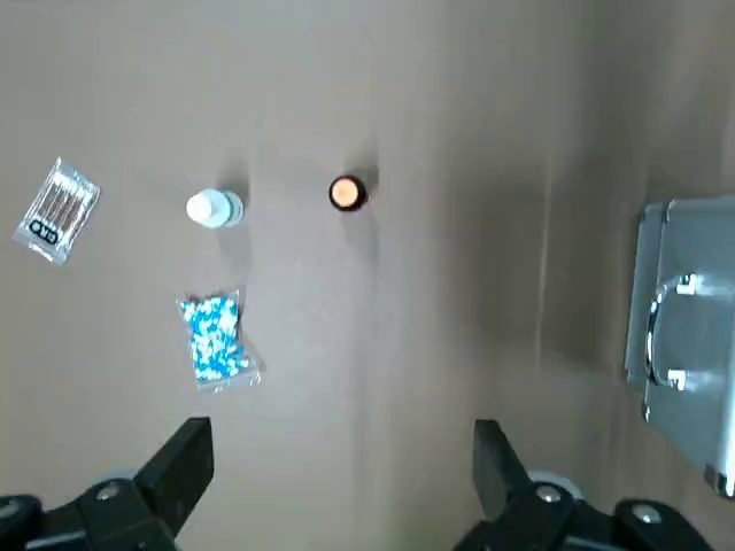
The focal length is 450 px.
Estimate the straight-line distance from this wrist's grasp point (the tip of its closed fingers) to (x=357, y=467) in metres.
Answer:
0.551

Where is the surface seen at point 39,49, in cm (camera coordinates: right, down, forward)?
(-43.4, -30.6, 58.3)

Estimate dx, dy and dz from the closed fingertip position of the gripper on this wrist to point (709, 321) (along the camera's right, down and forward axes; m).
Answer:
(0.311, -0.015, 0.238)

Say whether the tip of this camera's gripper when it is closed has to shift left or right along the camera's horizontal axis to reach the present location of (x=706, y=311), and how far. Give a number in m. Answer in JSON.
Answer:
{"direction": "right", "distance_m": 0.311}

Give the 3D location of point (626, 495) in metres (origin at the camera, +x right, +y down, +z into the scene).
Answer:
(0.381, 0.317, 0.655)

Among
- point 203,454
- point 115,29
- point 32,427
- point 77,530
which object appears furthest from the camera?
point 32,427

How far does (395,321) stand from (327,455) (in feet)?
0.738

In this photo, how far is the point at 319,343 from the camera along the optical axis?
633 mm

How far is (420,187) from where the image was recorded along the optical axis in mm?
598

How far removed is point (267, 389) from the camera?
0.645 metres

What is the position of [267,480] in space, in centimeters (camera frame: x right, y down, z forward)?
(-15.4, 29.8, 66.6)

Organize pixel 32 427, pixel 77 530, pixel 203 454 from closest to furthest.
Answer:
1. pixel 77 530
2. pixel 203 454
3. pixel 32 427

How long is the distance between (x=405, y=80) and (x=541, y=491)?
0.572 m

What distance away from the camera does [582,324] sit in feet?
2.032

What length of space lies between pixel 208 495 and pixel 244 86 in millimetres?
594

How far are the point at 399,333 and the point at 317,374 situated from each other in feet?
0.431

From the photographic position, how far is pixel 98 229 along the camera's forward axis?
2.020ft

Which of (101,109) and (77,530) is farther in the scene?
(101,109)

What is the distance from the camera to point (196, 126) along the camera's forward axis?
23.33 inches

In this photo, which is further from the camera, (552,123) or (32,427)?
(32,427)

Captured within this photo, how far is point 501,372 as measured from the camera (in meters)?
0.632

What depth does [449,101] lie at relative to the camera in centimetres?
58.0

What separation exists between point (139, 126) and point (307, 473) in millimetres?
544

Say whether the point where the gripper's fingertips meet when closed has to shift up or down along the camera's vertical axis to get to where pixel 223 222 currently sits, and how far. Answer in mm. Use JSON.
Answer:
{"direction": "up", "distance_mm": 125}

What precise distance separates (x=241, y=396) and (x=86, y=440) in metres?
0.250

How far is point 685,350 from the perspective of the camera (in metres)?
0.426
